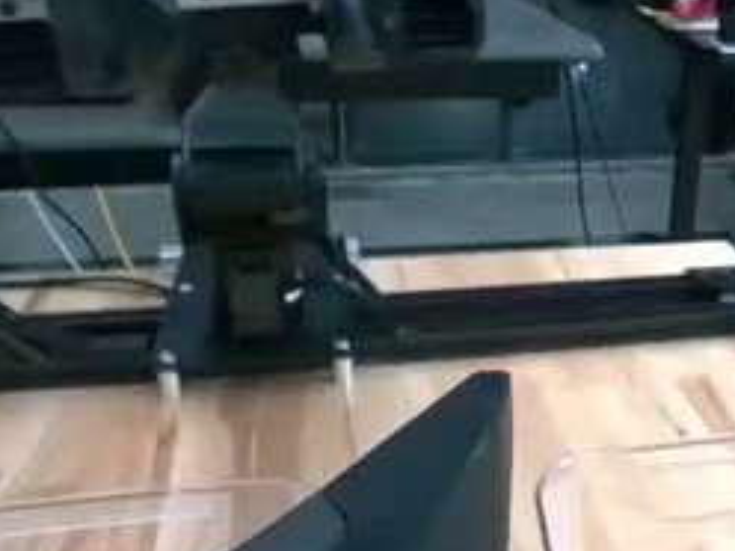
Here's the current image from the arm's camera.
> Is pixel (534, 170) more than 2000 millimeters from where the picture was taken? (yes/no)
Yes.
> Work out how far pixel (271, 279) is from the camera's viewpoint. Roughly is fine. Tell me briefly.
It's 639 millimeters away.
> I'd like the distance from the camera to pixel (641, 229). Roughly is fine. Tell me briefly.
Pixel (641, 229) sits about 3011 millimeters away.
> Tell me the distance from the viewpoint to pixel (247, 1). Roughly is fine. Tell me briefly.
I'd say 354 millimeters.
